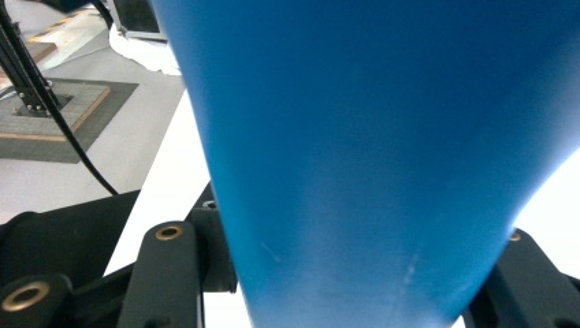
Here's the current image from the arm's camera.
the spot at pixel (546, 231) camera range (millimetres) = 240
viewer distance to the spot at pixel (129, 198) (millimetres) = 396
estimated 3D distance, the spot at pixel (175, 171) to the spot at pixel (562, 238) (millimetres) = 326
camera range gap the spot at pixel (25, 89) over the spot at pixel (175, 171) (millimetres) = 1018
farther target (the spot at pixel (423, 305), the spot at pixel (562, 238)) = spot at pixel (562, 238)
camera range to the spot at pixel (155, 130) (millimetres) = 1361
direct distance the spot at pixel (423, 305)–the spot at pixel (25, 89) (millimetres) = 1730
